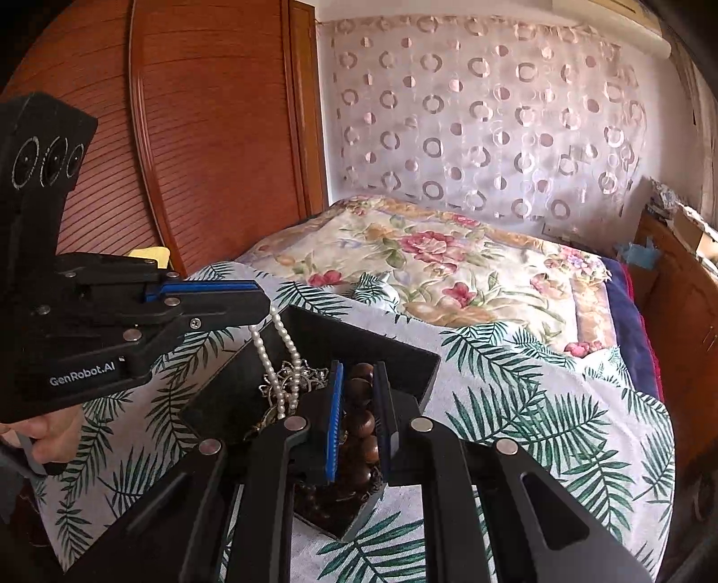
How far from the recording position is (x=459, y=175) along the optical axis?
167.1 centimetres

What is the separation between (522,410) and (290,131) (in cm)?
128.6

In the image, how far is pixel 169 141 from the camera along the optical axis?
1.986 feet

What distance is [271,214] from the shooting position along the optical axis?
44.82 inches

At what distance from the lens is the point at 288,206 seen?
3.990 feet

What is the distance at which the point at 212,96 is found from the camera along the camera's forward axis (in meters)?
0.657

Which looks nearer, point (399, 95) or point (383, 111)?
point (399, 95)

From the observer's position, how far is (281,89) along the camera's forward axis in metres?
0.895

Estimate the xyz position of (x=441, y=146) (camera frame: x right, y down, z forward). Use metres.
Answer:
(0.574, -1.067, 1.610)

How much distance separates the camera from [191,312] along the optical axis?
10.2cm

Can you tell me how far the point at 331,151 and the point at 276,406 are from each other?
2.251 metres

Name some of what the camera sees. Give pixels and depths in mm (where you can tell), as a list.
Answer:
- palm-leaf sheet [538,403]: 186 mm
- pearl necklace [295,356]
- red-brown wardrobe [202,134]: 701 mm
- black jewelry box [395,347]: 181 mm

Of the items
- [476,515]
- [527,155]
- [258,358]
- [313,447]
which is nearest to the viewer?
[476,515]

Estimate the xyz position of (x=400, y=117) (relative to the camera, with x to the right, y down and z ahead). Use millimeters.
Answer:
(300, -1300, 1612)

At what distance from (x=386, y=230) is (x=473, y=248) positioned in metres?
0.361

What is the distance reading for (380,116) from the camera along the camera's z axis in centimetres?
167.1

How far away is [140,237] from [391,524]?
952 mm

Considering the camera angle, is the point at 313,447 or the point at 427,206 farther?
the point at 427,206
